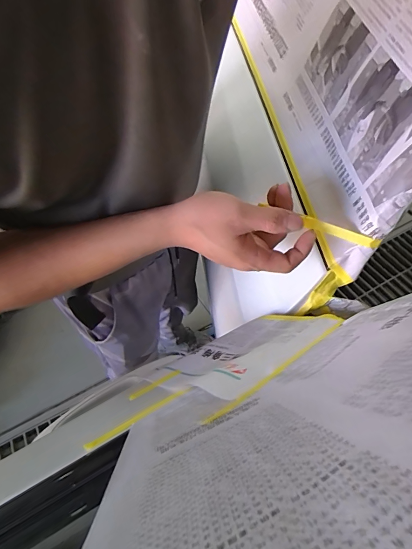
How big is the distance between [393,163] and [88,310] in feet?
1.484

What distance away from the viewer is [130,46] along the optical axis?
0.644 feet

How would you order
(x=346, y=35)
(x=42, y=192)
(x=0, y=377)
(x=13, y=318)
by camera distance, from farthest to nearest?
1. (x=13, y=318)
2. (x=0, y=377)
3. (x=346, y=35)
4. (x=42, y=192)

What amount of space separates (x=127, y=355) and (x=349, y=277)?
425 millimetres

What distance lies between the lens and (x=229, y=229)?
0.295m

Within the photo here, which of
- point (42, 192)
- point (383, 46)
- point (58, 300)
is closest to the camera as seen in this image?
point (42, 192)

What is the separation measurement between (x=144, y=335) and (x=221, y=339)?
28.7 centimetres

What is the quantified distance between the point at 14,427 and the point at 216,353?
3.782ft

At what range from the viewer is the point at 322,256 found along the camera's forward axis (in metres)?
0.371

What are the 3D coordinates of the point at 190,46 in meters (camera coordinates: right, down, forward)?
(-0.010, -0.143, 0.210)

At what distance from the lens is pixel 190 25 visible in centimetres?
19.8

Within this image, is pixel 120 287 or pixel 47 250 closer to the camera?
pixel 47 250

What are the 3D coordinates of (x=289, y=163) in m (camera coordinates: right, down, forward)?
(0.108, -0.143, 0.434)

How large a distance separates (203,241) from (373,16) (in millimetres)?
288

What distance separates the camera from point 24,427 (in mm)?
1185

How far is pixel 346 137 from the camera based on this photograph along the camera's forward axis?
1.200ft

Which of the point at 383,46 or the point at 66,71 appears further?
the point at 383,46

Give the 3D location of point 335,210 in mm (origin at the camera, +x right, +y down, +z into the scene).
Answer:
(143, -70, 369)

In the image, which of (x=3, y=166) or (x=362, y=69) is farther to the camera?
(x=362, y=69)

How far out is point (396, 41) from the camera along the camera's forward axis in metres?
0.311

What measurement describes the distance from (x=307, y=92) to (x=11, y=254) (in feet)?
1.337

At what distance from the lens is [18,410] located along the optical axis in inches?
47.39

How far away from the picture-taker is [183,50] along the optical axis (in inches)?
8.29
